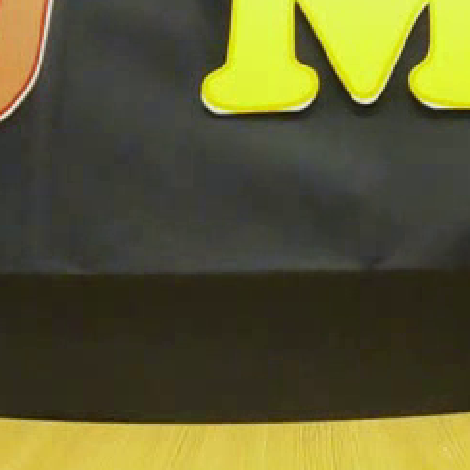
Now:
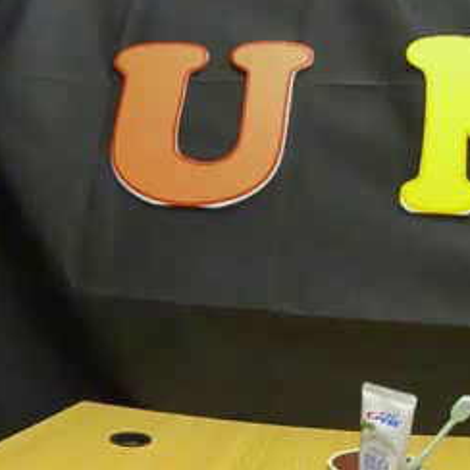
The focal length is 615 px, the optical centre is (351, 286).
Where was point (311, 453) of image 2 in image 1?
[114, 462]
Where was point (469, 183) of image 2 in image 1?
[300, 66]
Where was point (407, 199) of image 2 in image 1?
[213, 95]
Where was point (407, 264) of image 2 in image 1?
[220, 189]
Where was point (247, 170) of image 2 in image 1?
[0, 84]
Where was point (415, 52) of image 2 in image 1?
out of view
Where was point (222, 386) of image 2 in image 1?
[4, 378]
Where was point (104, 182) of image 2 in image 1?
out of view
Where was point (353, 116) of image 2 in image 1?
out of view
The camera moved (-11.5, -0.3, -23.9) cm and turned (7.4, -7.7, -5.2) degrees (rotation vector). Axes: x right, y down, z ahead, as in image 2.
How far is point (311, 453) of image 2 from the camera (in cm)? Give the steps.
In image 1: (114, 462)
Lens distortion: too large to triangulate
Depth by eye ≈ 71.0 cm
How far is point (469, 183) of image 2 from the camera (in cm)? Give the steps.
In image 1: (300, 66)
Lens distortion: too large to triangulate
Depth by eye ≈ 81.0 cm
